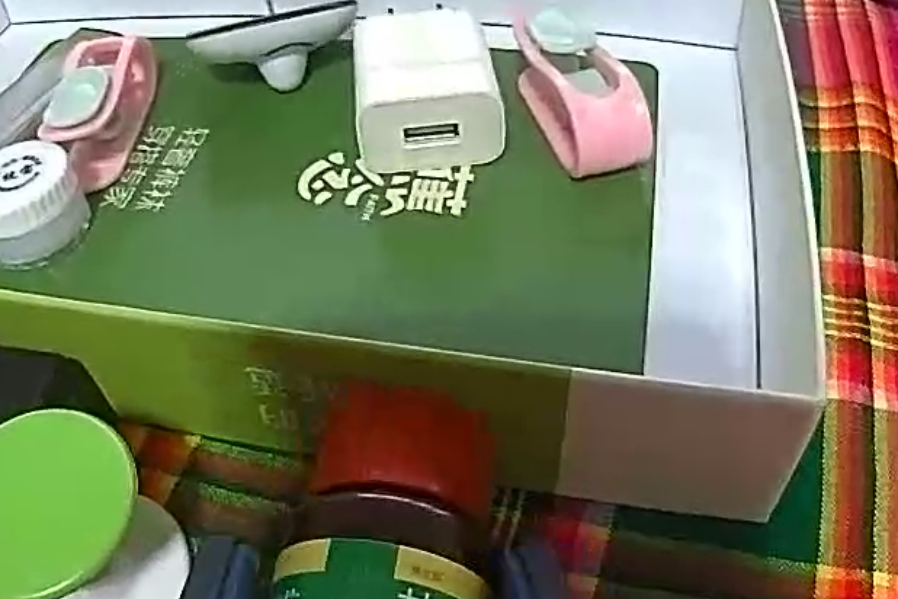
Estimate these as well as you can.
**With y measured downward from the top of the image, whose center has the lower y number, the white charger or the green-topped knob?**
the white charger

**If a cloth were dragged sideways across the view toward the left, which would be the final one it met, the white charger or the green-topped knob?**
the green-topped knob

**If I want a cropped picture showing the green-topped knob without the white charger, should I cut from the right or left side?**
right

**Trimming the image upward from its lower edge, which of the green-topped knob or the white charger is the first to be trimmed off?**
the green-topped knob

